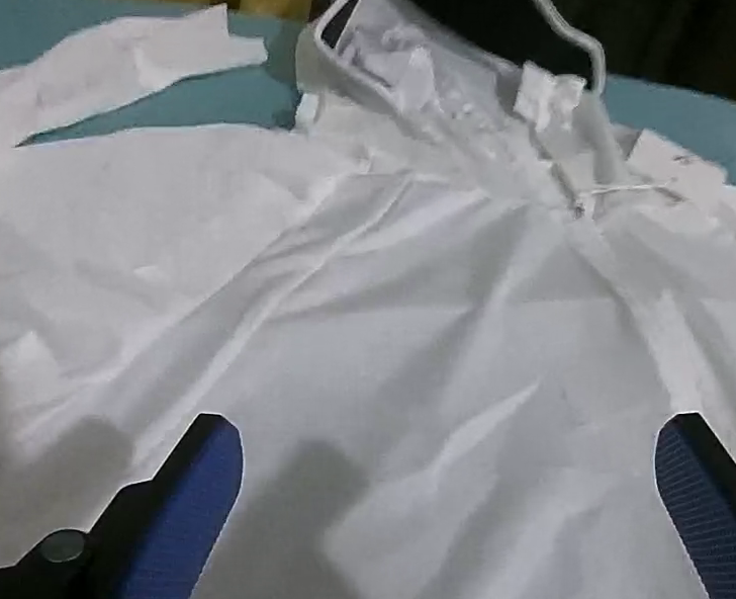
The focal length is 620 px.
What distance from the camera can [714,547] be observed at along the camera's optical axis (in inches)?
3.09

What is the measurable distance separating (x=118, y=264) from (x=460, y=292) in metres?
0.131

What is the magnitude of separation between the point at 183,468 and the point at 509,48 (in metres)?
0.380

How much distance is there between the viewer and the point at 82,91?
286 mm

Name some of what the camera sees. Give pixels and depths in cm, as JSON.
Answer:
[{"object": "large white shirt", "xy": [415, 318], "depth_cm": 22.8}, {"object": "teal bed", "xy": [51, 22], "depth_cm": 35.0}]

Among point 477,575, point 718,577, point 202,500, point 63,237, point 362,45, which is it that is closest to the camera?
point 718,577

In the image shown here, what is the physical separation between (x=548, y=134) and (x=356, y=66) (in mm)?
123

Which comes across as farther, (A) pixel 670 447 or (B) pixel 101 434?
(B) pixel 101 434

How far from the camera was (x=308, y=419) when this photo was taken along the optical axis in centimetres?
19.1

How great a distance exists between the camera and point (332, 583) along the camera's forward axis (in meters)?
0.156

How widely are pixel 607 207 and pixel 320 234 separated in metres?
0.156

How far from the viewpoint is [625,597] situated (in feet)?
0.528

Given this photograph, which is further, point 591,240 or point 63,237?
point 591,240

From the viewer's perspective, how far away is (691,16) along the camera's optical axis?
40.37 inches

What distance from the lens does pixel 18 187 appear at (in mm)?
233

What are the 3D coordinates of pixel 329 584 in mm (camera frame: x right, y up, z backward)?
(-12, -77, -156)

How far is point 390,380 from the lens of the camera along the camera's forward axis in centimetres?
20.6

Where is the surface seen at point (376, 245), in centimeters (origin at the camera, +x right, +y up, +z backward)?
(0.3, 2.2, -25.0)
